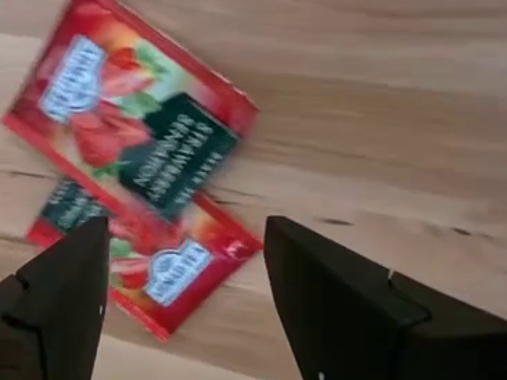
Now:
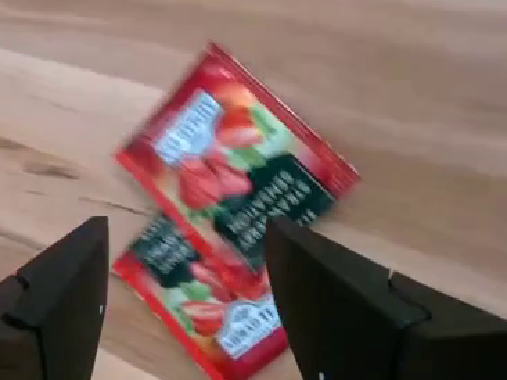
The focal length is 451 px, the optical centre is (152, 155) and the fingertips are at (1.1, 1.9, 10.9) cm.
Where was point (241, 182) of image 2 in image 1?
[139, 132]
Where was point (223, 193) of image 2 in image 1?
[123, 146]
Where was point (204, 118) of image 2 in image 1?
[87, 66]
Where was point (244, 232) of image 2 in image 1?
[151, 184]
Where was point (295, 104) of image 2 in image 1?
[182, 36]
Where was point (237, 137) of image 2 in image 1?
[126, 83]
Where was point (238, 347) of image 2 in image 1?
[167, 295]
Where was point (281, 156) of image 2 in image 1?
[176, 97]
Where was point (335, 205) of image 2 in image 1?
[239, 143]
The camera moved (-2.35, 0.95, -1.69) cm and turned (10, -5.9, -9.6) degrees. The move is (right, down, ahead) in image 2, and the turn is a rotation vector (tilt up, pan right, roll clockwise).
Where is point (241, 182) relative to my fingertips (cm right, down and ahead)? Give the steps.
In image 1: (139, 132)
Lens distortion: small
Corrected for the turn = (139, 132) rotated by (-10, 5.9, 9.6) degrees = (183, 213)
Parallax in x = 183 − 241 = -58 px
Pixels from centre = 183 − 152 = 31 px
Depth = (focal length × move right − pixels from centre × move ahead) / parallax = (451 × (-2.35) − 31 × (-1.69)) / (-58) = (-1059.85 − (-52.39)) / (-58) = -1007.46 / (-58) = 17.4 cm
Right of the camera = (x − centre x) × depth / focal length = (241 − 152) × 17.4 / 451 = 3.4 cm
Down from the camera = (y − centre y) × depth / focal length = (182 − 155) × 17.4 / 451 = 1.0 cm
From the fingertips = (right, down, depth) − fingertips = (3.4, 1.0, 17.4) − (1.1, 1.9, 10.9) = (2.3, -0.9, 6.5) cm
Between the fingers? no
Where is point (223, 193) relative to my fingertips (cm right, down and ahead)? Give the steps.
In image 1: (123, 146)
Lens distortion: small
Corrected for the turn = (123, 146) rotated by (-10, 5.9, 9.6) degrees = (165, 224)
Parallax in x = 165 − 223 = -58 px
Pixels from centre = 165 − 152 = 13 px
Depth = (focal length × move right − pixels from centre × move ahead) / parallax = (451 × (-2.35) − 13 × (-1.69)) / (-58) = (-1059.85 − (-21.97)) / (-58) = -1037.88 / (-58) = 17.9 cm
Right of the camera = (x − centre x) × depth / focal length = (223 − 152) × 17.9 / 451 = 2.8 cm
Down from the camera = (y − centre y) × depth / focal length = (193 − 155) × 17.9 / 451 = 1.5 cm
From the fingertips = (right, down, depth) − fingertips = (2.8, 1.5, 17.9) − (1.1, 1.9, 10.9) = (1.7, -0.4, 7.0) cm
Between the fingers? no
